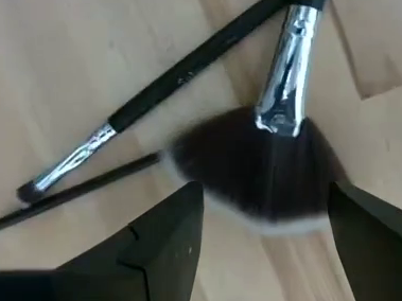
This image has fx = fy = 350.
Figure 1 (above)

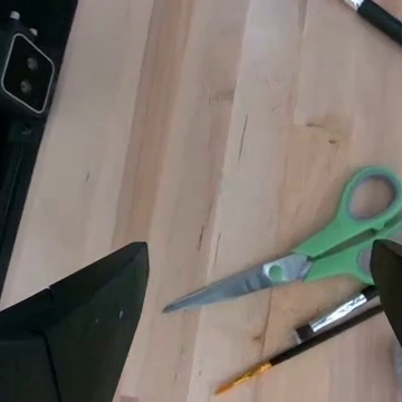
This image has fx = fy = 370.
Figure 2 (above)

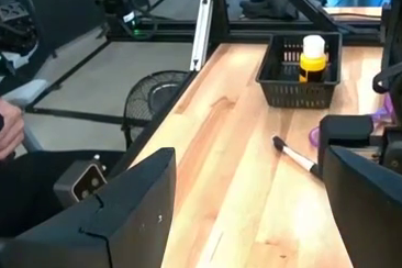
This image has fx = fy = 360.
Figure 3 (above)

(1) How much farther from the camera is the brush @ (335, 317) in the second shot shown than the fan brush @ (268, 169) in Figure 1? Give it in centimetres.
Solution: 10.2
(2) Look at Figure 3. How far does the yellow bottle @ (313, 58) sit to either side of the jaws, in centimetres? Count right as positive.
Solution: +10.3
